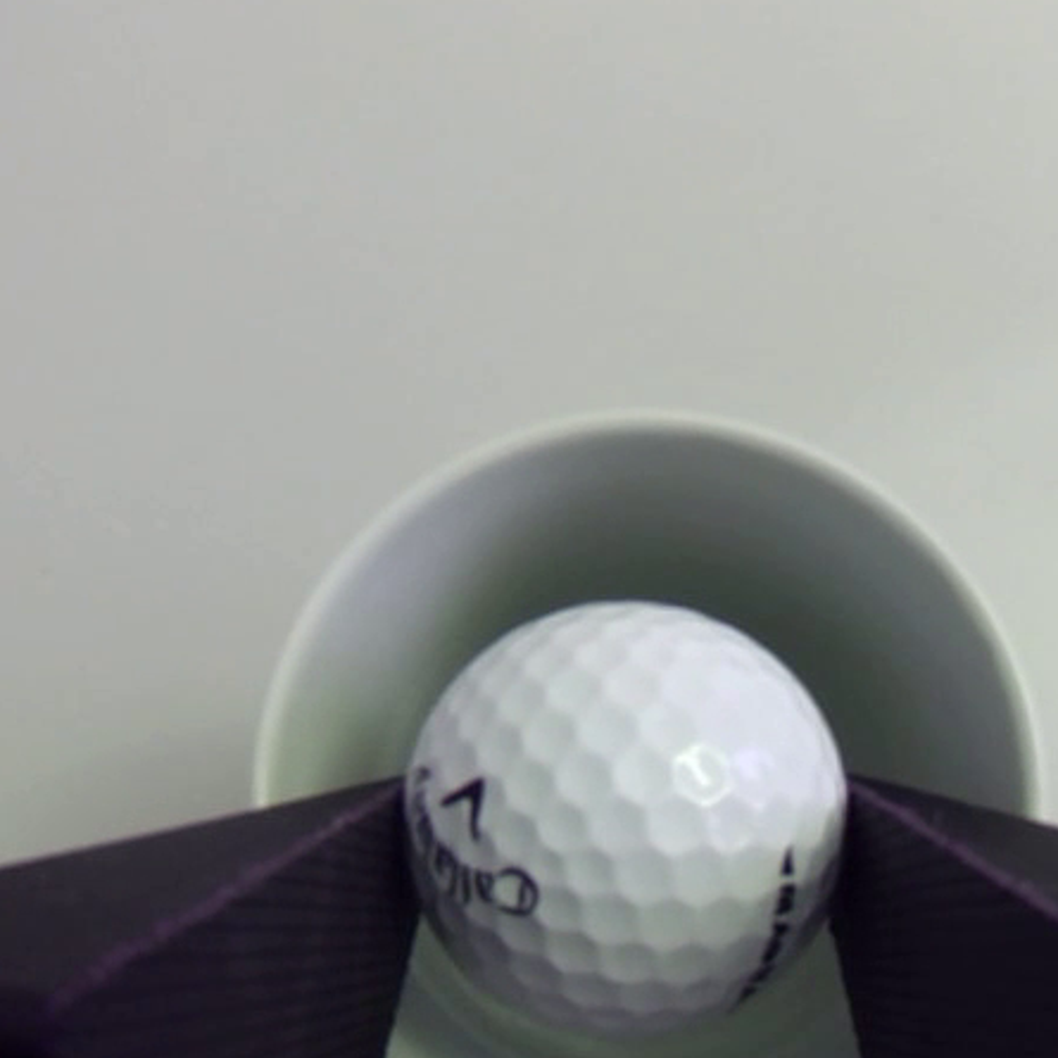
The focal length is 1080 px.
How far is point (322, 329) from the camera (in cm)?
23.8
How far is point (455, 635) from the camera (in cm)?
15.3
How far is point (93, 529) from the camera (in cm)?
22.1
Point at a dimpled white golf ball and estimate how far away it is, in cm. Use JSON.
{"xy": [626, 769], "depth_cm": 10.9}
